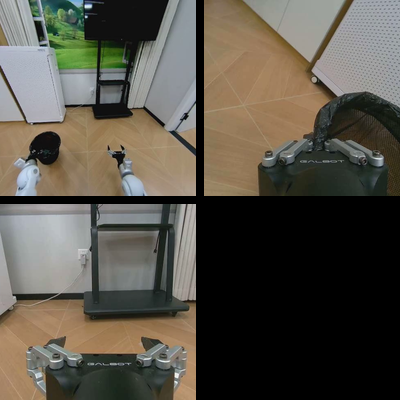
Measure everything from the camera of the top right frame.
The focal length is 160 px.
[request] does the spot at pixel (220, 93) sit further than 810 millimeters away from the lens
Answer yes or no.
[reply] No.
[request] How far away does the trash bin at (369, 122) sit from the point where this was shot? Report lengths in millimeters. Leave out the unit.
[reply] 260
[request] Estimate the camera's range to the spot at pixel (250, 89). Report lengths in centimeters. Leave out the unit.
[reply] 70.5
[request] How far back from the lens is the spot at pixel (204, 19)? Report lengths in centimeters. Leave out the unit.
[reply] 101.0
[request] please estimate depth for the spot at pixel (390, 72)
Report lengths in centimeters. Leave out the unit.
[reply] 71.7
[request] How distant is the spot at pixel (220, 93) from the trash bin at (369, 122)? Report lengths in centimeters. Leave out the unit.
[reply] 54.8
